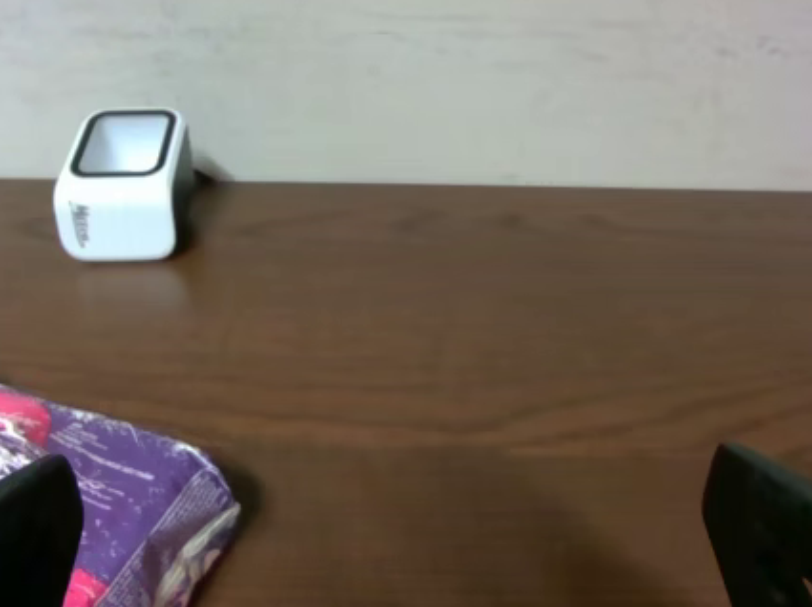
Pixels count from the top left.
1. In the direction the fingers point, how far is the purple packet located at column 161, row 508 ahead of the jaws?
Roughly 9.5 centimetres
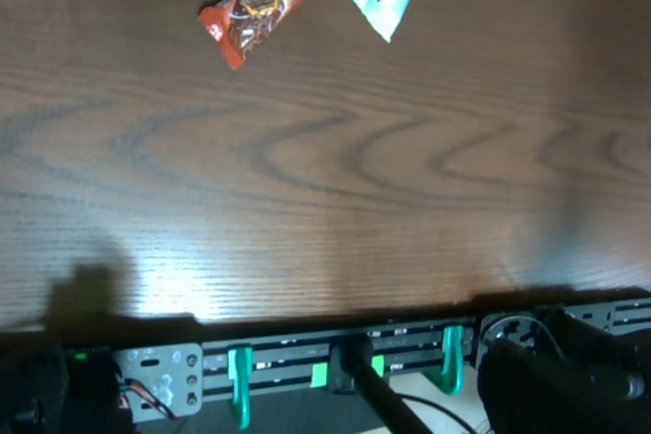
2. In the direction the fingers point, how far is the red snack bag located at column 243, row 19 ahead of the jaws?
Roughly 31.0 centimetres
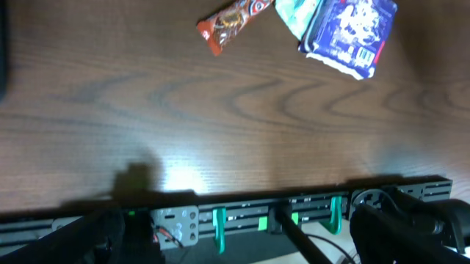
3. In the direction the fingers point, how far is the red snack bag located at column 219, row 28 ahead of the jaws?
Roughly 30.8 centimetres
